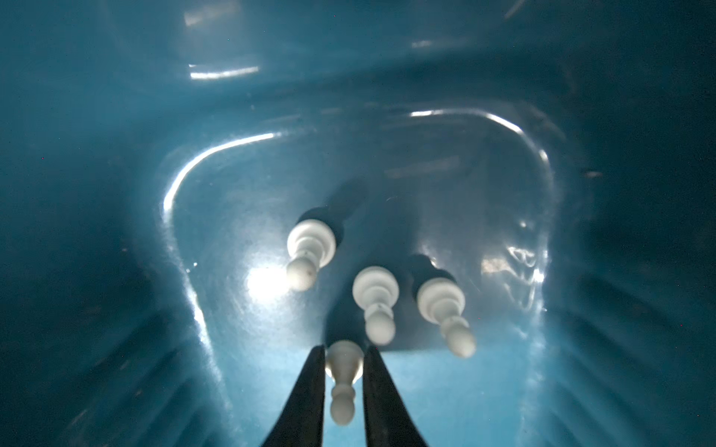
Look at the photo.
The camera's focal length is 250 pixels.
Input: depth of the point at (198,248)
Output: 0.089 m.
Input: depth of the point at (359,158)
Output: 0.077 m.
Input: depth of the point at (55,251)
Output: 0.061 m.
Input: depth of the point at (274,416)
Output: 0.114 m.
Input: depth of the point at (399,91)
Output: 0.069 m.
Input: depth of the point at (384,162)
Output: 0.077 m.
